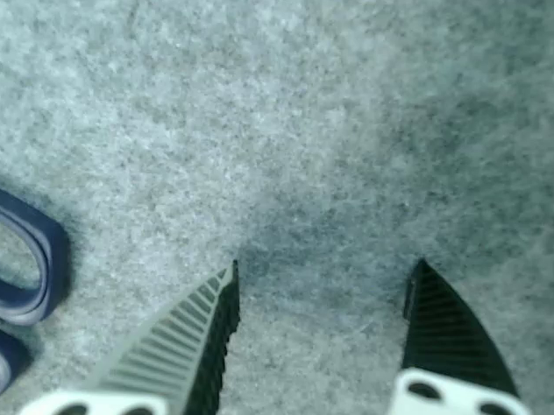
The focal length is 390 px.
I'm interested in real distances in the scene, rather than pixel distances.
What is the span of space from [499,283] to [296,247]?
2.89 inches

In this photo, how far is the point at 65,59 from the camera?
126mm

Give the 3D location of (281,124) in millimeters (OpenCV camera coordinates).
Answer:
(2, -27, 129)

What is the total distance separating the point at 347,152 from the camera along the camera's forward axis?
0.131m

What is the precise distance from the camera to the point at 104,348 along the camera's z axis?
0.162m

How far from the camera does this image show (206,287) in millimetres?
113

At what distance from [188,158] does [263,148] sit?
2.6 centimetres

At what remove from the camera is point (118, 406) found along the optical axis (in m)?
0.072

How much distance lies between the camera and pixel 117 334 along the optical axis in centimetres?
15.9

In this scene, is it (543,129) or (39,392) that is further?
(39,392)

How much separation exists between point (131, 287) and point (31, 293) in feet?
0.114

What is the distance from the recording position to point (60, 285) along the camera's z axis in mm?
145

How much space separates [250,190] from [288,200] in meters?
0.014

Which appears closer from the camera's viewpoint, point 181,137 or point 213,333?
point 213,333

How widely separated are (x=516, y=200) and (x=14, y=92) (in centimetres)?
17.0

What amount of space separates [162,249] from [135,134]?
1.66 inches

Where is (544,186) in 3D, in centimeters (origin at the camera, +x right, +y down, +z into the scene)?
(8.8, -0.7, 13.1)

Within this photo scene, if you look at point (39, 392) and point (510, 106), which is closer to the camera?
point (510, 106)

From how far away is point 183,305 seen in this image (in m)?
0.104

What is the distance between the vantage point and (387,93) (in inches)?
4.91

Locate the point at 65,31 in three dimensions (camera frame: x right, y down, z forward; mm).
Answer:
(-66, -55, 124)
